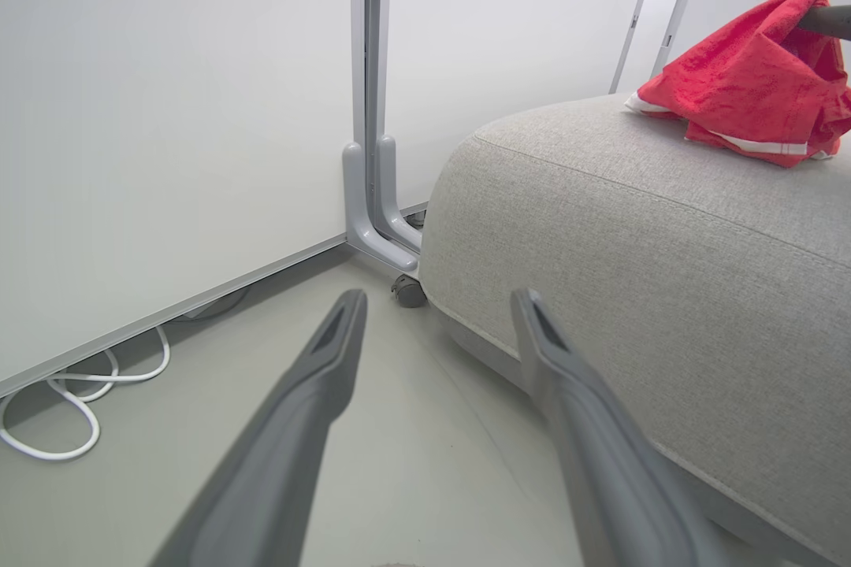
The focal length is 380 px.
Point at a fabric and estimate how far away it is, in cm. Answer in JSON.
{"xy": [760, 93], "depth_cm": 29.8}
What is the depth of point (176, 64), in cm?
40.1
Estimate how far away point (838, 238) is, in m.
0.258
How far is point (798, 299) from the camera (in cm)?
25.8
